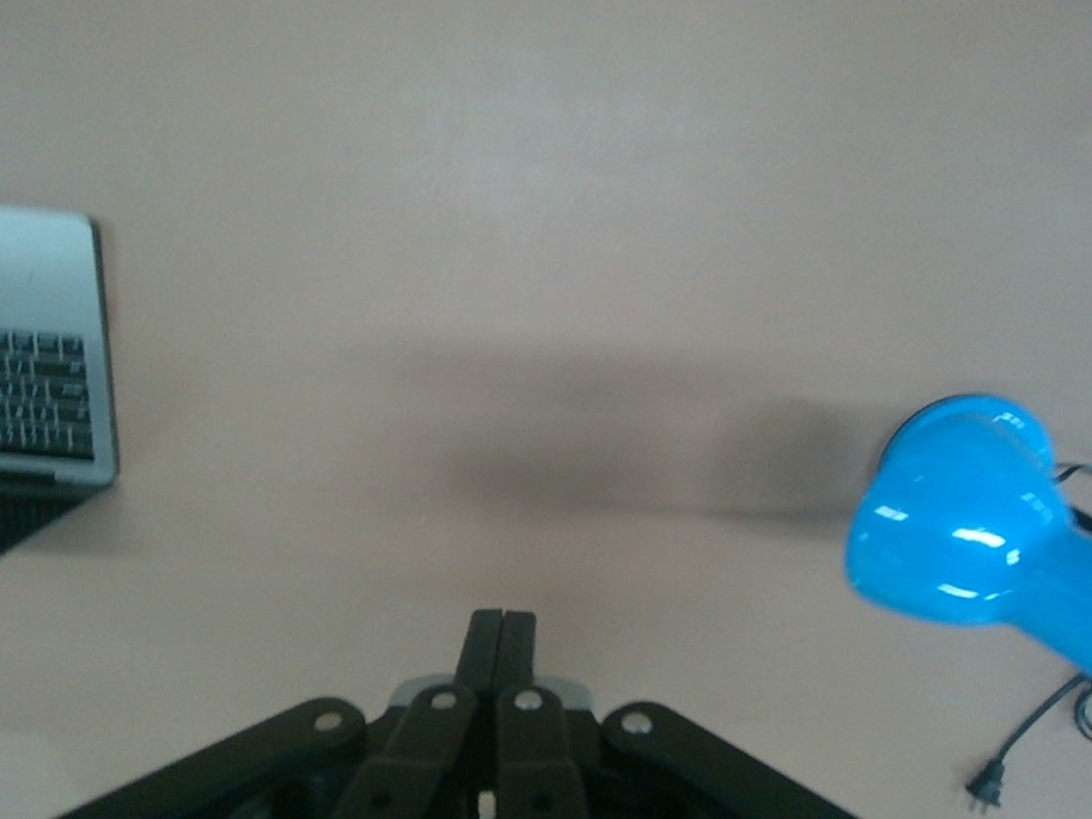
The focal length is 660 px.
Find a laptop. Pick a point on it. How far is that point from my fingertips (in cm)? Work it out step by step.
Where the fingertips would meet: pixel (506, 652), depth: about 16.4 cm
Laptop: pixel (58, 439), depth: about 52.8 cm
Ahead = object depth - fingertip depth = 52.8 - 16.4 = 36.4 cm
Right of the fingertips: about -38.6 cm
Down from the fingertips: about -3.8 cm
Distance = sqrt(ahead^2 + right^2 + down^2) = sqrt(36.4^2 + (-38.6)^2 + (-3.8)^2) = 53.2 cm
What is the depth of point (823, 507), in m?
0.553
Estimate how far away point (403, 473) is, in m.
0.544
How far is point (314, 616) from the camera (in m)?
0.578
